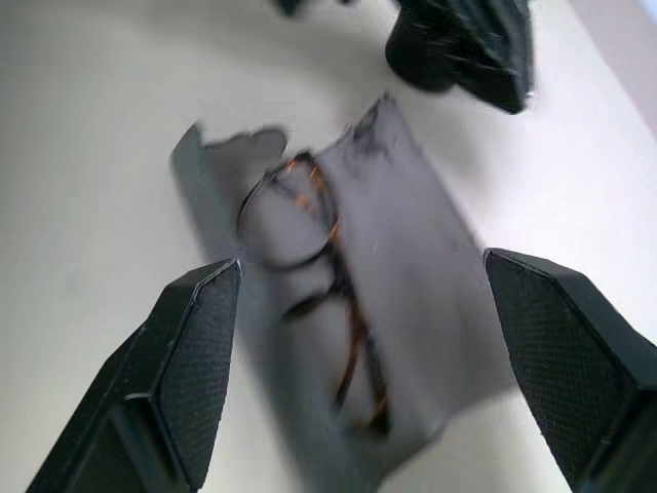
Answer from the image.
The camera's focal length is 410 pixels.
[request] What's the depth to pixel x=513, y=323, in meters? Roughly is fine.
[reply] 0.09 m
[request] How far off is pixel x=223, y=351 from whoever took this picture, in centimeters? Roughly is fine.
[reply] 9 cm
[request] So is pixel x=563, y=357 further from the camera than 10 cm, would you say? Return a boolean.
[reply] false
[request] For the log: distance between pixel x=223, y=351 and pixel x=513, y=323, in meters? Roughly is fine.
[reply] 0.06 m
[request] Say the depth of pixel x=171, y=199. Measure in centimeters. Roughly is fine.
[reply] 18 cm
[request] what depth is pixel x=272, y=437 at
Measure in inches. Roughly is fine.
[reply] 6 in
